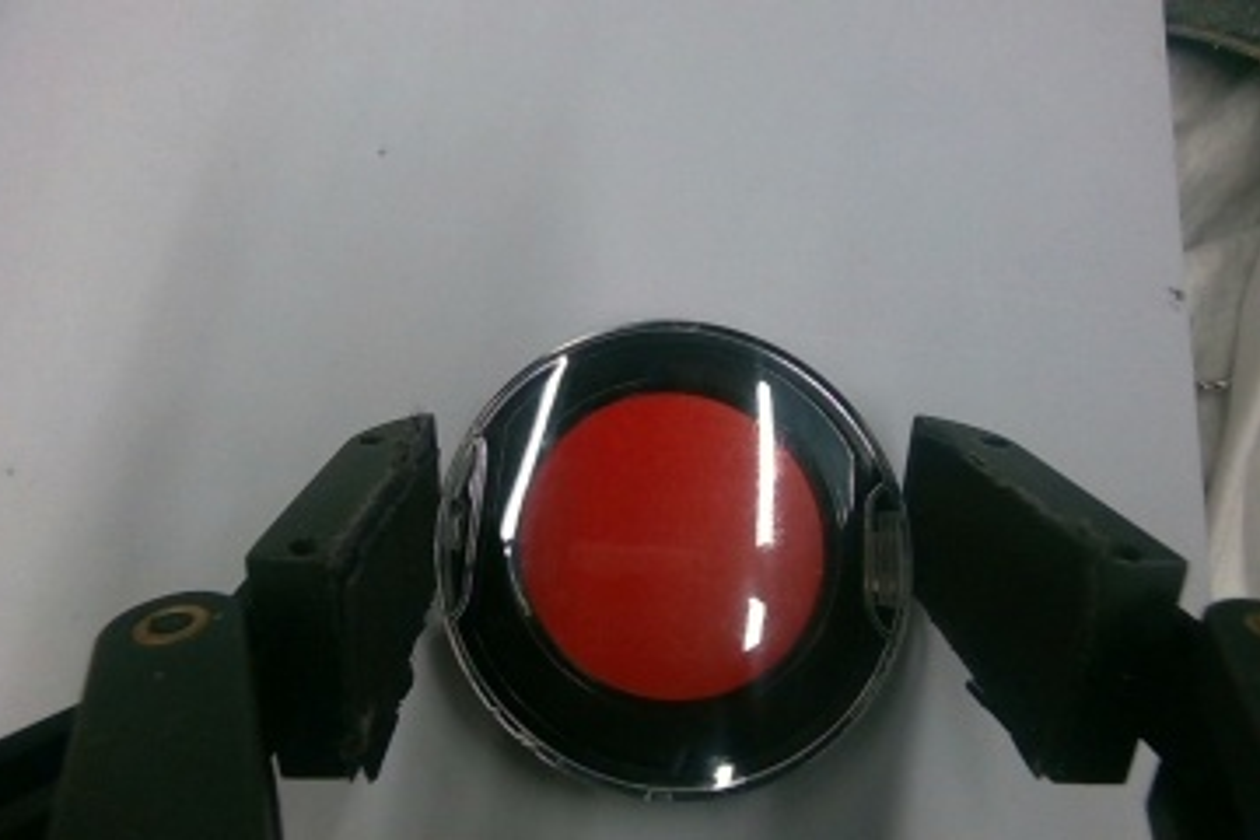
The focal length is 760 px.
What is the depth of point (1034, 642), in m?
0.071
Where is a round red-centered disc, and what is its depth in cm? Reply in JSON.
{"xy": [670, 547], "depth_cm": 8.4}
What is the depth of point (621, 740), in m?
0.080
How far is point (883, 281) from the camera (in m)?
0.123
